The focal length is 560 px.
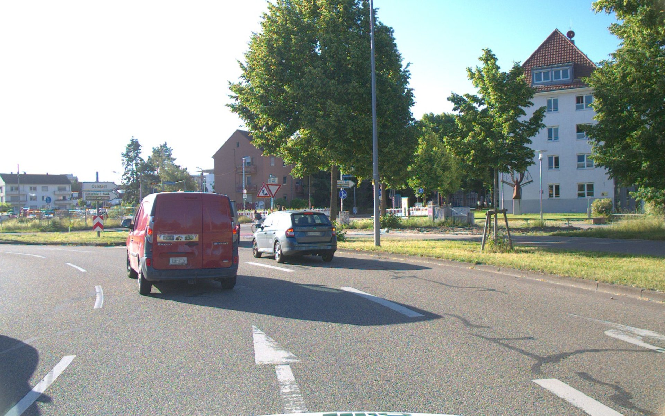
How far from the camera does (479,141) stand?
17999mm

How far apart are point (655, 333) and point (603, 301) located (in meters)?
2.21

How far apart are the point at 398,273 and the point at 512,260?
3.13 m

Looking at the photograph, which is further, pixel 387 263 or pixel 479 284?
pixel 387 263

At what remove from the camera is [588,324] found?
7174 mm

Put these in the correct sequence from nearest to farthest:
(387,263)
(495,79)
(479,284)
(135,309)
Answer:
1. (135,309)
2. (479,284)
3. (387,263)
4. (495,79)

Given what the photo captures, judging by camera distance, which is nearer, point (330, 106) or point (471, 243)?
point (471, 243)

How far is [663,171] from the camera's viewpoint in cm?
1990

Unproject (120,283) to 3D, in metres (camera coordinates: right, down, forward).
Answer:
(-4.46, 1.54, 11.49)

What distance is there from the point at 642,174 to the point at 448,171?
171 feet

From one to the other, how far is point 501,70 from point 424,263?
6478 mm

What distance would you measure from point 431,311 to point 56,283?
25.8ft

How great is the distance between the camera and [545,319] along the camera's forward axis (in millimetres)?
7507

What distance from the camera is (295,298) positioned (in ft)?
31.1

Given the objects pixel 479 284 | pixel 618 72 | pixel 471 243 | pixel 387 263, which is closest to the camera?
pixel 479 284

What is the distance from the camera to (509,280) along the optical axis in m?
11.2

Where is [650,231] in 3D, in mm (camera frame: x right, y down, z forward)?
(10940, 906, 19597)

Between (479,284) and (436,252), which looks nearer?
(479,284)

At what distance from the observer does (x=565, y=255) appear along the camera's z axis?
591 inches

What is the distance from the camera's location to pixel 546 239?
20380 millimetres

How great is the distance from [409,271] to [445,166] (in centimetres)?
6201

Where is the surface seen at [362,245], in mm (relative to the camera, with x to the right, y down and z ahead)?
(838, 1375, 19504)

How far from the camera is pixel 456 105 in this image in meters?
17.8
